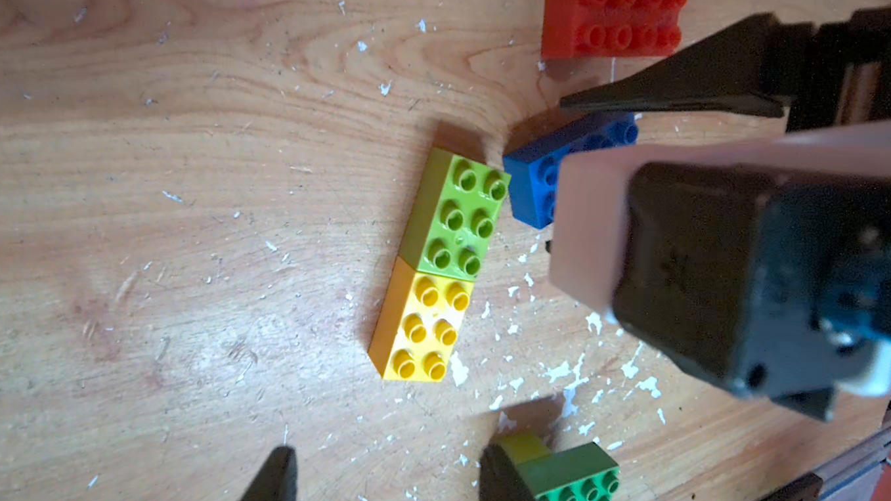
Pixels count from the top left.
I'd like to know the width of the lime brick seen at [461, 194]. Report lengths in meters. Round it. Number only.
0.04
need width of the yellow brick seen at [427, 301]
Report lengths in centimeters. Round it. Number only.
4
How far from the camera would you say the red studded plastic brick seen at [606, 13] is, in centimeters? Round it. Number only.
19
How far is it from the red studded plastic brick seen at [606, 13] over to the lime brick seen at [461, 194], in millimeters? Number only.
96
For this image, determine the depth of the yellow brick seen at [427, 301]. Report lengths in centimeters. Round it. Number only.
19
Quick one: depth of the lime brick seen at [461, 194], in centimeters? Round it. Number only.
18
